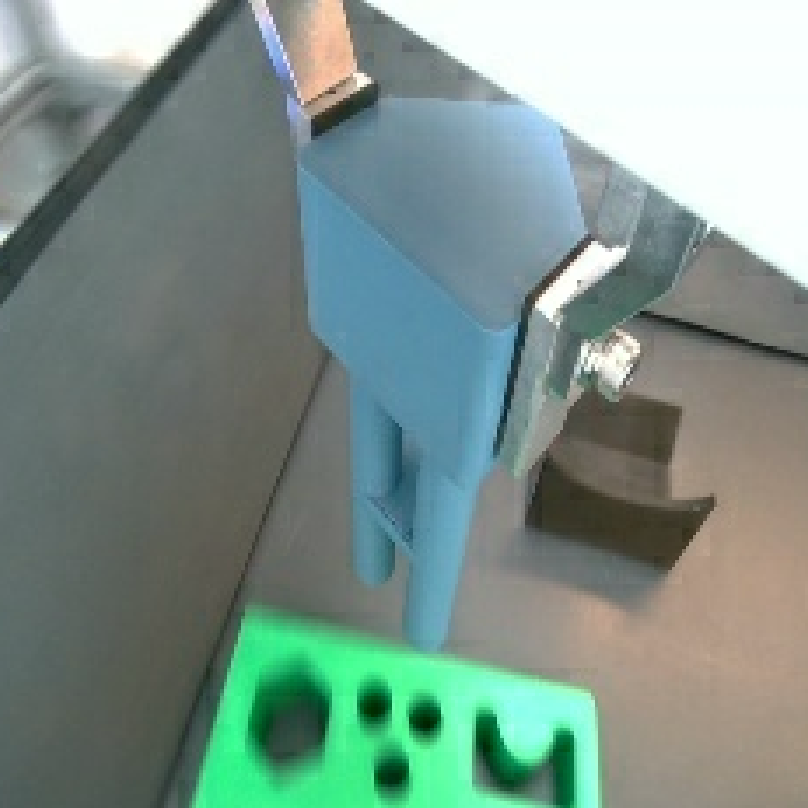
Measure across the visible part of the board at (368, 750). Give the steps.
Actual span ~ 23.3 cm
Opposite edges: (208, 750), (596, 750)
Span in pixels = 596 - 208 = 388 px
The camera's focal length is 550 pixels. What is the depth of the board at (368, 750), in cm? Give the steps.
Depth = focal length * actual span / span in pixels = 550 * 23.3 / 388 = 33.0 cm
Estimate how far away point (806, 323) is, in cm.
57.0
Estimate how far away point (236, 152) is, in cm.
48.6
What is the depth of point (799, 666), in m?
0.409
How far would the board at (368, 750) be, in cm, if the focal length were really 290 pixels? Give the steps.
Depth = focal length * actual span / span in pixels = 290 * 23.3 / 388 = 17.4 cm
